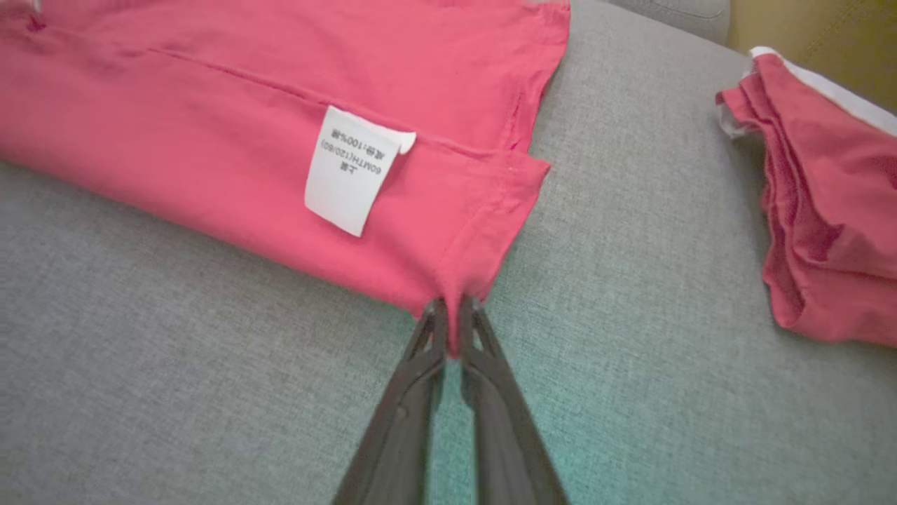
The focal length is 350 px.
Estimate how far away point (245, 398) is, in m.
0.117
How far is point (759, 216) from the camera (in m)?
0.174
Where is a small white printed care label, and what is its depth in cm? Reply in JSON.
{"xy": [350, 168], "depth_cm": 12.5}
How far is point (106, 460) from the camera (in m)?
0.108
